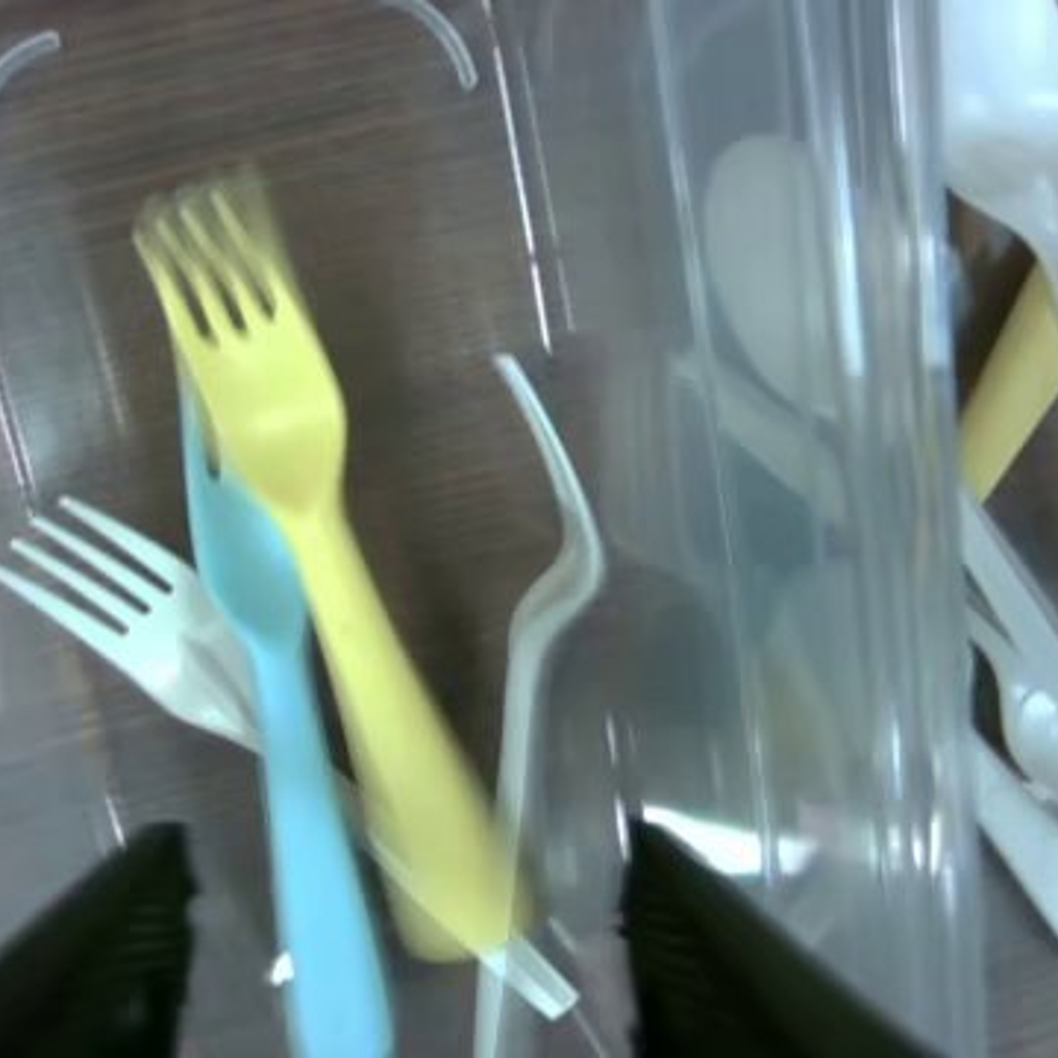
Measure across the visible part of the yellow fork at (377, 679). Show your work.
Real size: about 16.8 cm
Endpoints: (188, 188), (481, 950)
Size in the image = sqrt((481 - 188)^2 + (950 - 188)^2) = 816 px
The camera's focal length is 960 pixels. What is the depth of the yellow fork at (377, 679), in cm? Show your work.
Distance = focal length * real size / size in the image = 960 * 16.8 / 816 = 19.8 cm
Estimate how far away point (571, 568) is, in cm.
20.9
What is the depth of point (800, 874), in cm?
22.7
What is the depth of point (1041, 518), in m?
0.22
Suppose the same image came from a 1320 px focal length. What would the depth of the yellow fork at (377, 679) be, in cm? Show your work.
Distance = focal length * real size / size in the image = 1320 * 16.8 / 816 = 27.2 cm
